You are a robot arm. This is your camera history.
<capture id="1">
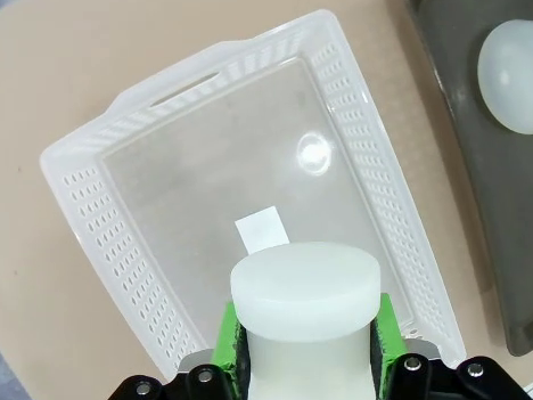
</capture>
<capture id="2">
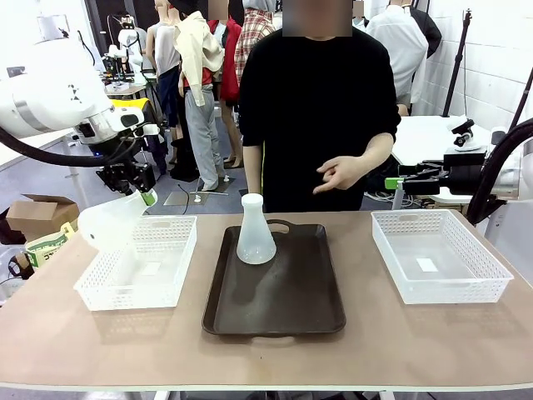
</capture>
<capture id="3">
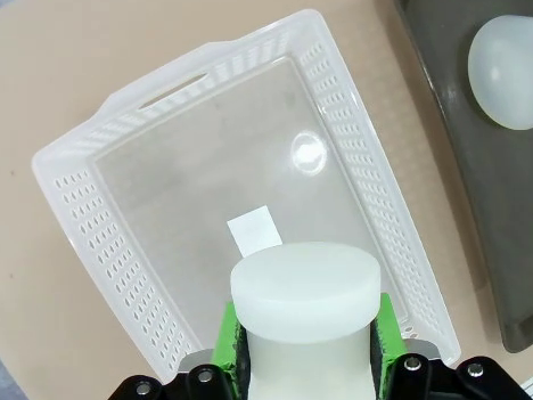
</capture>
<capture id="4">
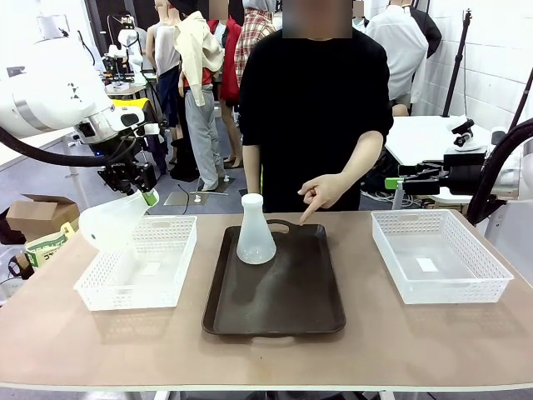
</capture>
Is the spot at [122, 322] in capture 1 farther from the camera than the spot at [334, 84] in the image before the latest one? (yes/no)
yes
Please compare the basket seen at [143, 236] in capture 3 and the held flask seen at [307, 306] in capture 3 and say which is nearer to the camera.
held flask
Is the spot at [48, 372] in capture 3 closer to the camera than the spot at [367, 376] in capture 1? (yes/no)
no
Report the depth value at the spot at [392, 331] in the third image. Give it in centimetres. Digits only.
12.3
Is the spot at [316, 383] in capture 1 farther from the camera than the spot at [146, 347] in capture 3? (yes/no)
no
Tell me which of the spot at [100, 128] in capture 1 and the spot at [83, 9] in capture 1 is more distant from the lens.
spot at [83, 9] in capture 1
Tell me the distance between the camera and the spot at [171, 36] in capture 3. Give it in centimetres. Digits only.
30.5
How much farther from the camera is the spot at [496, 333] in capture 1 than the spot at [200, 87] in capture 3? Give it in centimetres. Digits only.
7.8
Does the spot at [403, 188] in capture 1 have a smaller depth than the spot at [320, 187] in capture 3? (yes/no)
yes
